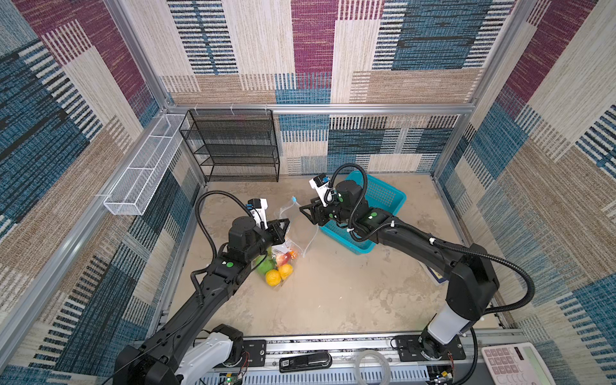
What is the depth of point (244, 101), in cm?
95.1
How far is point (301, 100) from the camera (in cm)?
95.4
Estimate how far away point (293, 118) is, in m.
1.019
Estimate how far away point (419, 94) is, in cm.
94.3
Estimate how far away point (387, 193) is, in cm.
105.9
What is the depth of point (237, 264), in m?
0.578
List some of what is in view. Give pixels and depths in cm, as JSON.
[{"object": "yellow toy lemon", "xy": [286, 270], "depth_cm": 87.7}, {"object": "yellow toy pear", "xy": [273, 276], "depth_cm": 85.3}, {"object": "black wire mesh shelf", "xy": [232, 145], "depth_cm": 112.4}]
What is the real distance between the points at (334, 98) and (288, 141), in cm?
28.7
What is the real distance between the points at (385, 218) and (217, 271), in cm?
41.9
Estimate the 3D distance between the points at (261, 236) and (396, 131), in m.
0.778
